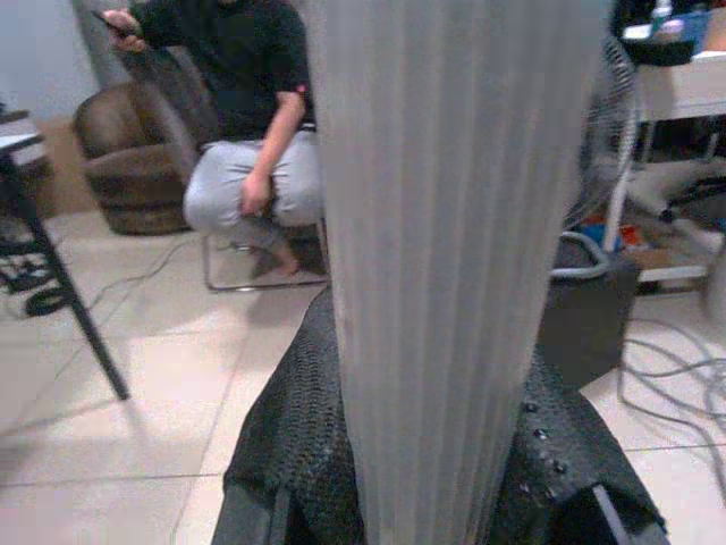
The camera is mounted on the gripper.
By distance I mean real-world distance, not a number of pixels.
how far the spot at x=664, y=63 from the spot at x=258, y=162
102.2 centimetres

How far from the camera would you say the spot at x=664, y=63 is?
95.0 centimetres

i need the depth for the spot at x=284, y=153
134.2 centimetres

depth from camera for the spot at x=614, y=236
119.6 centimetres

Depth estimate for the spot at x=658, y=404, please.
100.1 centimetres

Does the spot at x=658, y=53 lie beyond 60 centimetres of the camera? (Y/N)
Y

Guess how far the spot at x=700, y=351 is from the lens.
112.0 centimetres

How far from the camera would you say the spot at x=258, y=162 is?
132.9 centimetres

